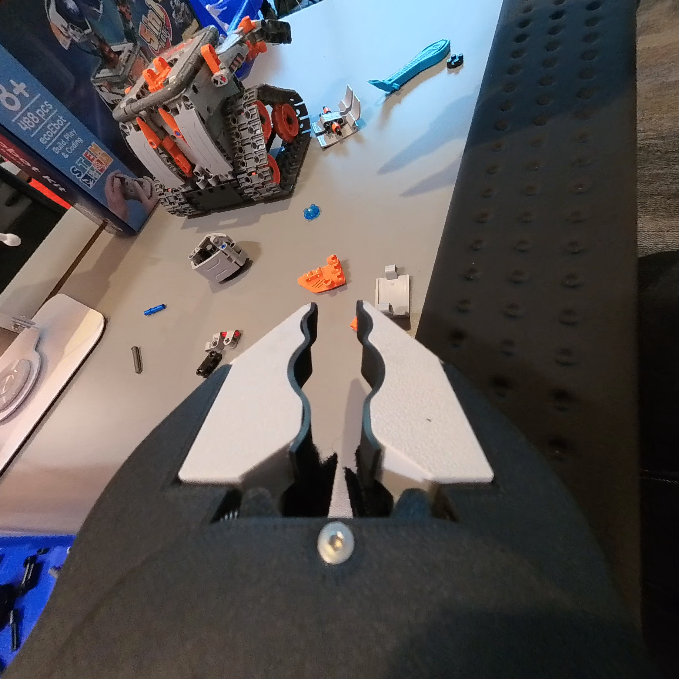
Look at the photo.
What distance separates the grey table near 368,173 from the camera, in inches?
11.0
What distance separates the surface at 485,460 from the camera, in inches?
2.6
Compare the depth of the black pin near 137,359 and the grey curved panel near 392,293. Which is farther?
black pin
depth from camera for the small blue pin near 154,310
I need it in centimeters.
30.3
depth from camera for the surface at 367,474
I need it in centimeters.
16.2
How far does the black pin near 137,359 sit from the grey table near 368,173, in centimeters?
27.8
